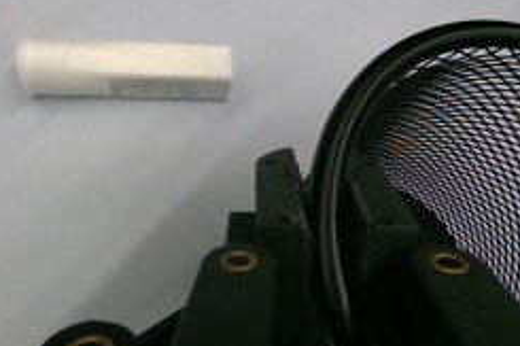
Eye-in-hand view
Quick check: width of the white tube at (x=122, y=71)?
roughly 0.024m
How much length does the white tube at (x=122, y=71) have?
I'd guess 0.091m.
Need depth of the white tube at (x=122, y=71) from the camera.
0.202m, roughly.
